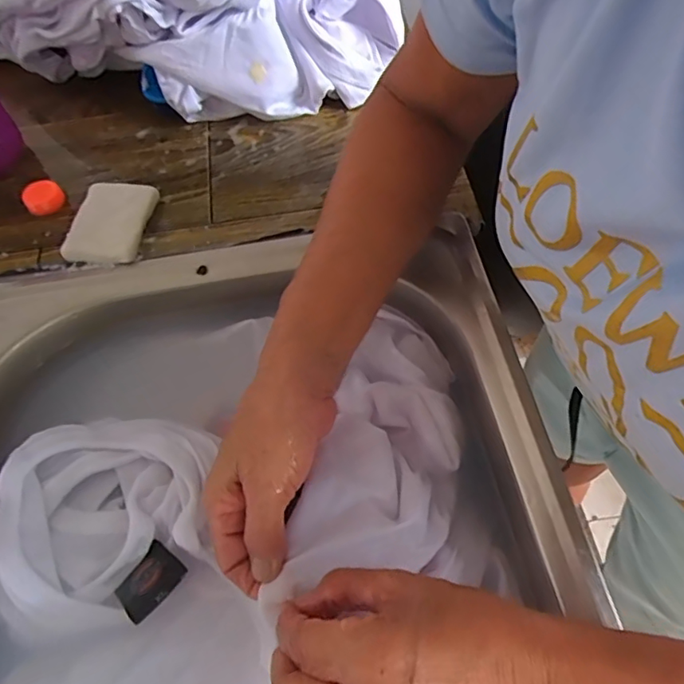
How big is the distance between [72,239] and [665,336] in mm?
399

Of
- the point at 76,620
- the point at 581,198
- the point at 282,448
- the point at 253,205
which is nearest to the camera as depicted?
the point at 581,198

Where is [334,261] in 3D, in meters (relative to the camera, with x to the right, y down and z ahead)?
(-0.004, -0.047, 0.307)

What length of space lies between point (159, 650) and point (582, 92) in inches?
13.55

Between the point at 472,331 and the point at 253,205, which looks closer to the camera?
the point at 472,331

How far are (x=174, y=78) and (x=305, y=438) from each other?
0.368 metres

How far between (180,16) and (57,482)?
0.389 m

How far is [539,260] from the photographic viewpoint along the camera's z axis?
241 mm

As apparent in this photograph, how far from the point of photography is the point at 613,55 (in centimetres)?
16.5

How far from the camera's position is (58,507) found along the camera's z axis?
0.349 meters

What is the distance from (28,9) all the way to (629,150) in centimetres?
53.5

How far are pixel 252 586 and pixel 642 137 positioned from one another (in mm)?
273

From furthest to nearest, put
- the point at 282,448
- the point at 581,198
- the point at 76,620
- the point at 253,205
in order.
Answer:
the point at 253,205, the point at 76,620, the point at 282,448, the point at 581,198

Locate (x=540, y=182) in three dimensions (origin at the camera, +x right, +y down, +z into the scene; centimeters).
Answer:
(8.3, -6.6, 21.9)

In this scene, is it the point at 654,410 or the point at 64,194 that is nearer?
the point at 654,410

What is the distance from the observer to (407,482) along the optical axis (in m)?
0.331

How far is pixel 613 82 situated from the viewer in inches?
6.62

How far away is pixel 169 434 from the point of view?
36.6cm

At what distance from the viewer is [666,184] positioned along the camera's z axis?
0.521 ft

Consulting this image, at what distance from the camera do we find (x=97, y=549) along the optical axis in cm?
33.0

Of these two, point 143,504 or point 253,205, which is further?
point 253,205

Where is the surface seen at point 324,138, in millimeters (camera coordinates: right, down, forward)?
(-16, -188, 487)

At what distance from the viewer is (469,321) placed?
375 millimetres
